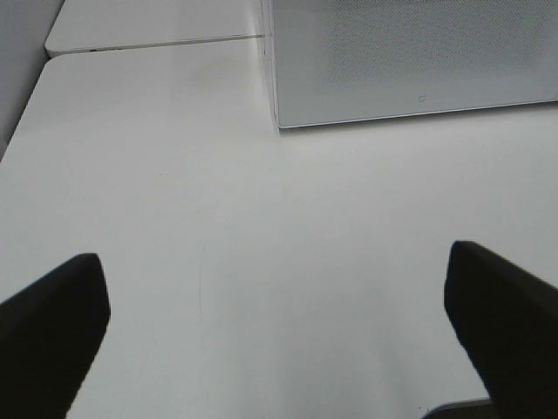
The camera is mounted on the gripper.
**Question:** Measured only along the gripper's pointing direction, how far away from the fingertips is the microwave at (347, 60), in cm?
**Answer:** 38.1 cm ahead.

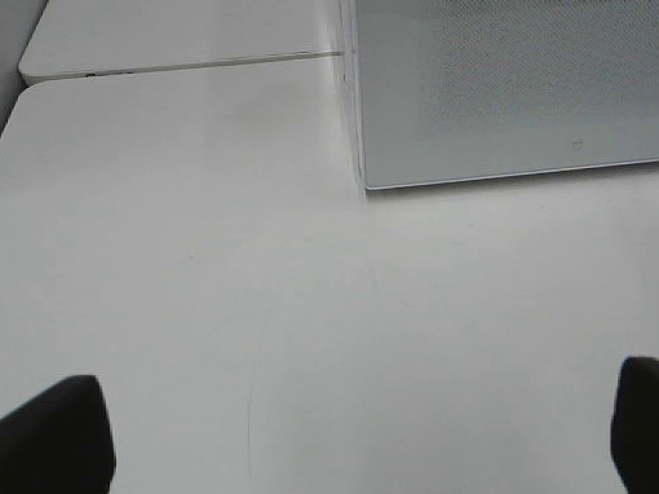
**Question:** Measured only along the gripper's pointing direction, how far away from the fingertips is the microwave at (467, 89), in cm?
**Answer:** 38.2 cm ahead.

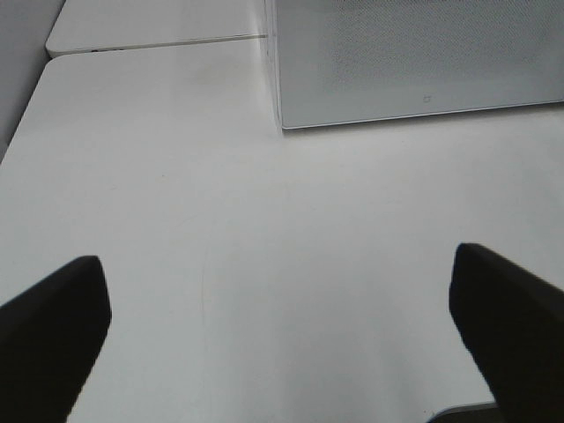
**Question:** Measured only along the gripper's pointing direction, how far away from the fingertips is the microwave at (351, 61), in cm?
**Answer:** 38.2 cm ahead.

